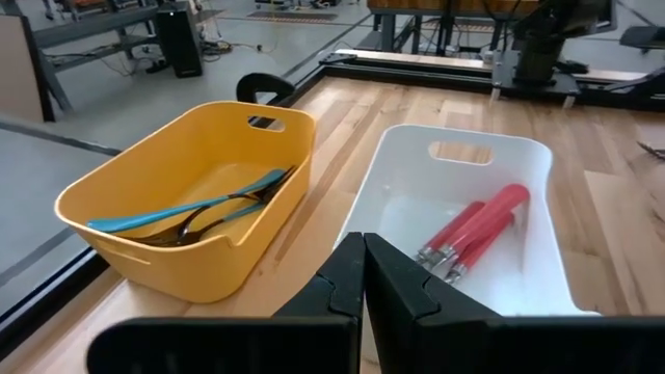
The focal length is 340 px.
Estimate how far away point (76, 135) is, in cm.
236.0
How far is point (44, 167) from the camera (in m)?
2.030
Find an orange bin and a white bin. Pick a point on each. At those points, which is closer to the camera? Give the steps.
Orange bin: pixel (206, 155), depth ≈ 38.1 cm
White bin: pixel (419, 187), depth ≈ 33.9 cm
Compare the depths: 33.9 < 38.1
Closer: white bin
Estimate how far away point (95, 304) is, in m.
0.260
